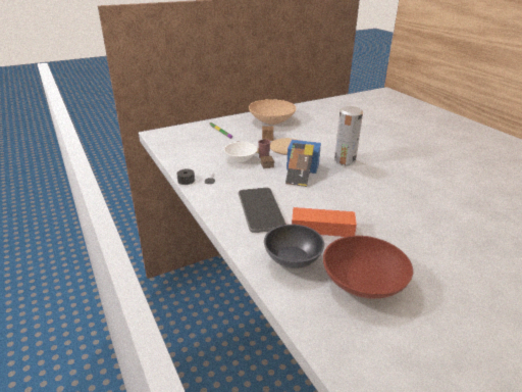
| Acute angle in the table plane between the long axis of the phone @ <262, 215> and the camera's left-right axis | 78 deg |
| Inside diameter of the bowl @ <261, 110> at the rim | 137mm |
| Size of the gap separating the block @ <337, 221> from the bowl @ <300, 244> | 23mm |
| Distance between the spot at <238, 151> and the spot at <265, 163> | 100mm |
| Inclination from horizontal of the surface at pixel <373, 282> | 0 deg |
